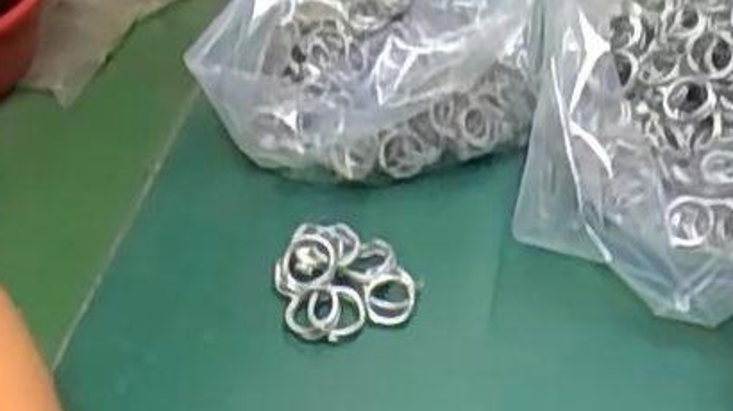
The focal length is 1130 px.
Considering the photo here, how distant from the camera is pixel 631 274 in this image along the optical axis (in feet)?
1.441

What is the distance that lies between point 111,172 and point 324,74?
1.086m

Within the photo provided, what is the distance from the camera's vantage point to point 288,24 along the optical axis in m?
0.499

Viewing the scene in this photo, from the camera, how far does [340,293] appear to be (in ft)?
1.456

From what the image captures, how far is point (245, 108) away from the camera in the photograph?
47.7 cm

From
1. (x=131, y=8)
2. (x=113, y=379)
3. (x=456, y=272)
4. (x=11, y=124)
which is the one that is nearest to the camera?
(x=113, y=379)

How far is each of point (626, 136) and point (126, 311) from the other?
222 millimetres

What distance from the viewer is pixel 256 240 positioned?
0.466 metres

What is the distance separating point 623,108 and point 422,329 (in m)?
0.137

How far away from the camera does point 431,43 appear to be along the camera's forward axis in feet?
1.477

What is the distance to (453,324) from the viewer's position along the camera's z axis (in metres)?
0.445

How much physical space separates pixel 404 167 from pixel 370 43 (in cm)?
5.8

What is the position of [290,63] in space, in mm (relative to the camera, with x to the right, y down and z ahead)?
(-35, -65, 510)

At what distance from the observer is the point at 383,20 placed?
0.511 meters

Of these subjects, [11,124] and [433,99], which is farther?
[11,124]

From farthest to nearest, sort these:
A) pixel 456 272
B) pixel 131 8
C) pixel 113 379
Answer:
1. pixel 131 8
2. pixel 456 272
3. pixel 113 379

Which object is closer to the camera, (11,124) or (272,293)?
(272,293)

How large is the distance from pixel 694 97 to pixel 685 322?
10.2 centimetres

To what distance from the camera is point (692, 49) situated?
47.9 centimetres

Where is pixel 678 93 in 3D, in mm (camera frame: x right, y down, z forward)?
(133, -48, 479)

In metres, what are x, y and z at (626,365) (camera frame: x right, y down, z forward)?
(0.099, 0.061, 0.429)

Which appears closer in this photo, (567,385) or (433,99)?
(567,385)

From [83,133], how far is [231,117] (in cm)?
112.7
